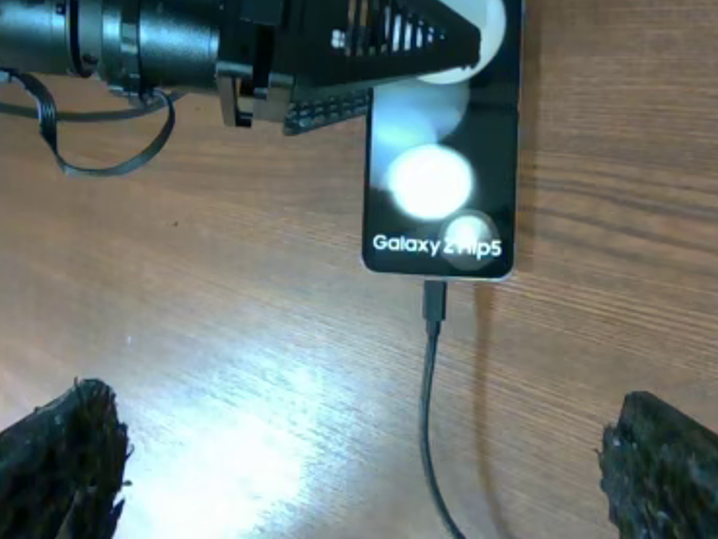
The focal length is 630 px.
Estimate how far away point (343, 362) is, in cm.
34.9
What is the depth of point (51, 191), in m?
0.56
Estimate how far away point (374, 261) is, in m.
0.31
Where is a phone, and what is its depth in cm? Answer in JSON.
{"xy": [444, 117], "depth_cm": 30.2}
